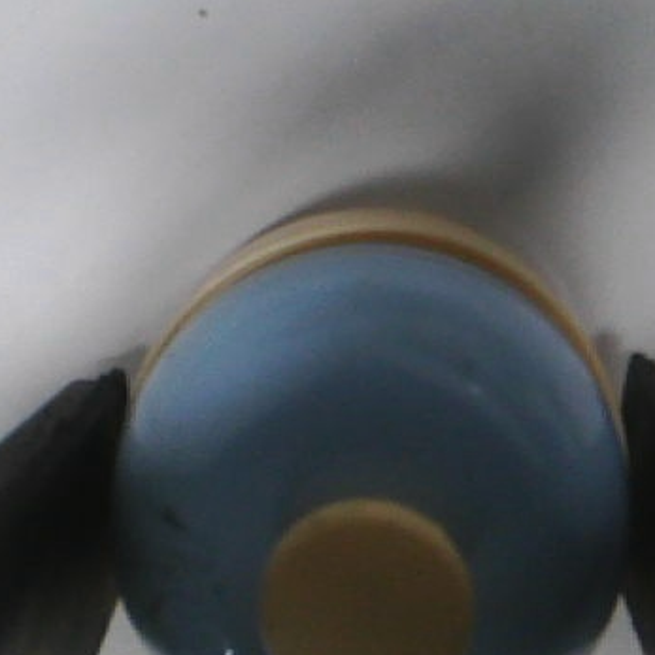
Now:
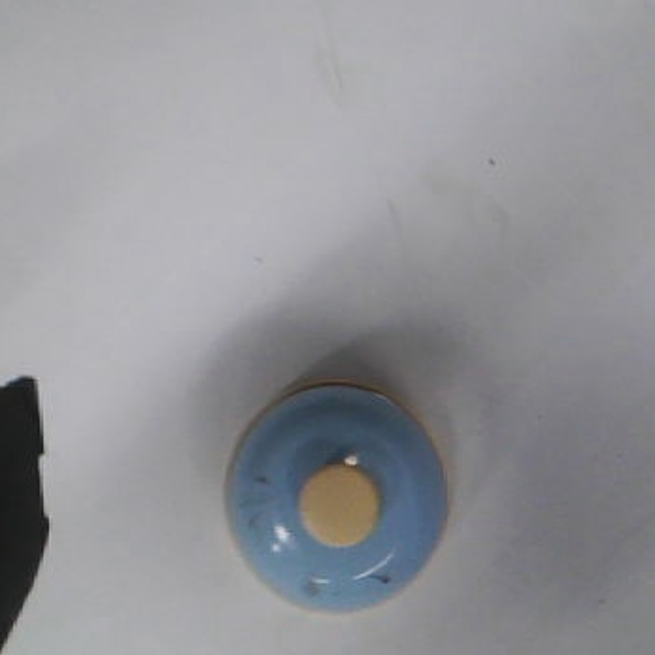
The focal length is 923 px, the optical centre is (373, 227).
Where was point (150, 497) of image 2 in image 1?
out of view
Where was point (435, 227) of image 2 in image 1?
out of view
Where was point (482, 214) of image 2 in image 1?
out of view
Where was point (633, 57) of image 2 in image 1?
out of view
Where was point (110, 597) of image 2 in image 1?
out of view
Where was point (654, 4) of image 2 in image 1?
out of view
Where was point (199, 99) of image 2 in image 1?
out of view
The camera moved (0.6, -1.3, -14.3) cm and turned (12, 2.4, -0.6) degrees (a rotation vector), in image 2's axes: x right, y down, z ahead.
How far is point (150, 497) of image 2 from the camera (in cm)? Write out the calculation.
Match in image 1: out of view, so can't triangulate
Depth: about 26.2 cm
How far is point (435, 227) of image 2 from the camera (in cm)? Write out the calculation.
Match in image 1: out of view, so can't triangulate
Depth: about 28.2 cm
